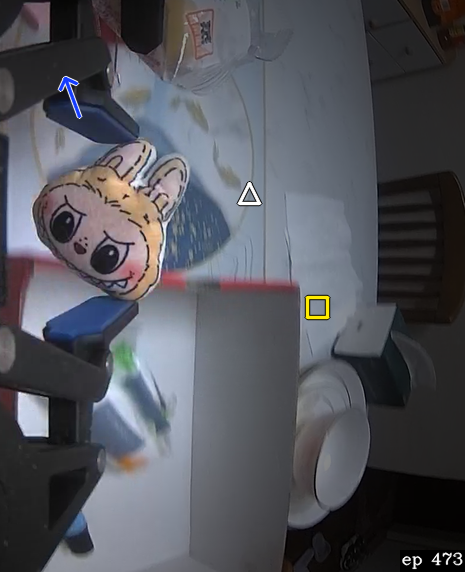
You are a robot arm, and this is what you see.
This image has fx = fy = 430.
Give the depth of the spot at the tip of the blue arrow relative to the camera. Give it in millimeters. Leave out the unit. 71
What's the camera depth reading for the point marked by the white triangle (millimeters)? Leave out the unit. 454
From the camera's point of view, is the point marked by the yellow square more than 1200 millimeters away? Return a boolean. false
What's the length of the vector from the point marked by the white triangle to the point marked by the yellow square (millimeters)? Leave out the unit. 179
